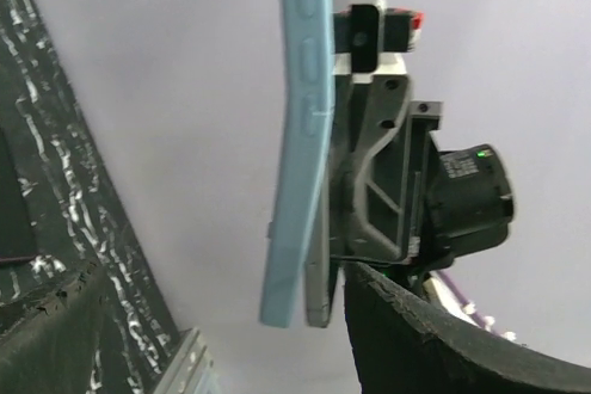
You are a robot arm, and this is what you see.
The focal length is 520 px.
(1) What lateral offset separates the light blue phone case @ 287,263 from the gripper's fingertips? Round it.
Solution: 0.02 meters right
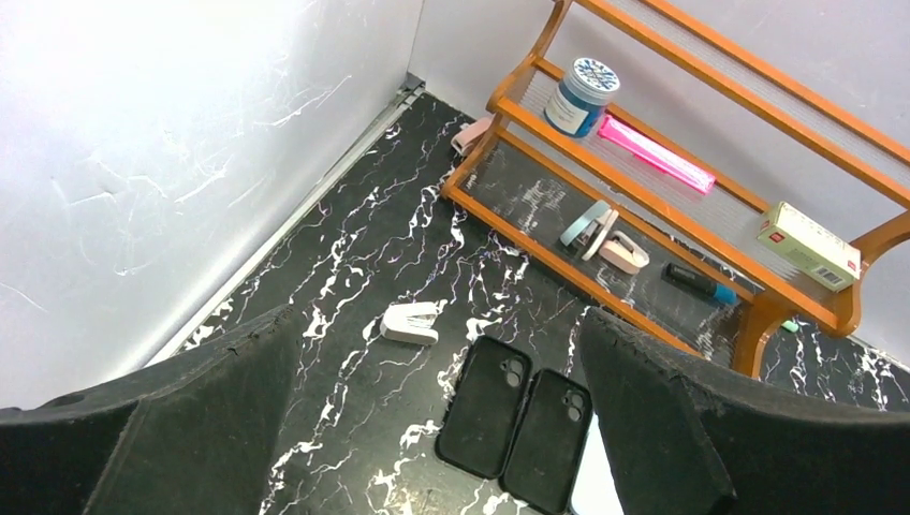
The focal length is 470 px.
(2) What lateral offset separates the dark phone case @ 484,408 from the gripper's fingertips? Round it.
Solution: 0.04 meters right
